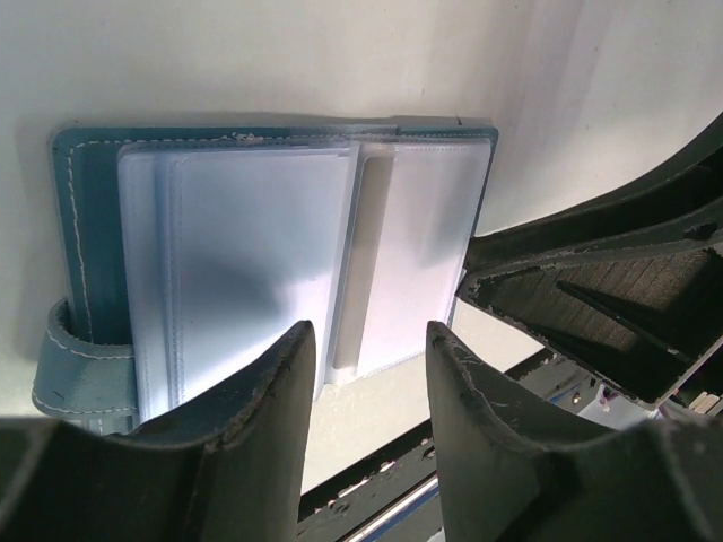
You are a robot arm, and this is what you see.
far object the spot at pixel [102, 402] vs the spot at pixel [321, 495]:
The spot at pixel [321, 495].
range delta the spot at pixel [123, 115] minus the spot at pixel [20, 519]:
0.08 meters.
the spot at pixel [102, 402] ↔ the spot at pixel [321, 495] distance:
0.15 meters.
